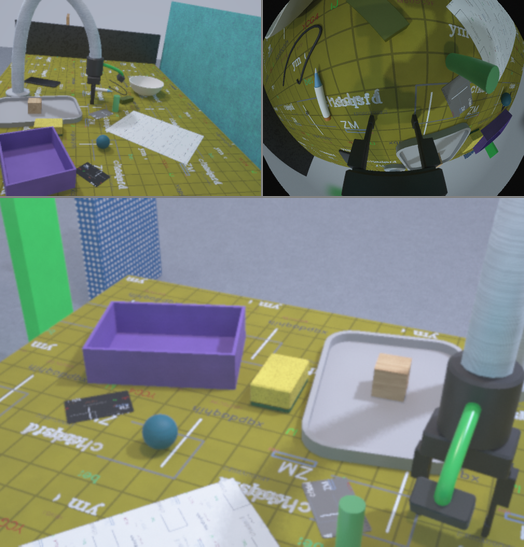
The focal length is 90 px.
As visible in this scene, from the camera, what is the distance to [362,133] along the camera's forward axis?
166mm

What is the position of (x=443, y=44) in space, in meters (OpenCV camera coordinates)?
(0.062, -0.066, 0.084)

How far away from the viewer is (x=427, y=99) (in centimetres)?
12.5

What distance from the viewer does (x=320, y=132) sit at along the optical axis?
0.178 metres

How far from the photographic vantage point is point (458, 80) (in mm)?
107

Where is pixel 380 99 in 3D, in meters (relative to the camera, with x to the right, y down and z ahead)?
(-0.018, 0.002, 0.123)

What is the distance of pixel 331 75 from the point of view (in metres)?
0.102

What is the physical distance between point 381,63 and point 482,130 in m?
0.398

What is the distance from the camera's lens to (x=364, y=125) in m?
0.152

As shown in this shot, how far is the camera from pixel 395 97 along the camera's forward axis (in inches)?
4.80

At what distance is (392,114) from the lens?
0.452 feet

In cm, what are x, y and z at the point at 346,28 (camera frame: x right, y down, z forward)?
(-5.5, -8.2, 7.2)

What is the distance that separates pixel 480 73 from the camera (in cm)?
4.3
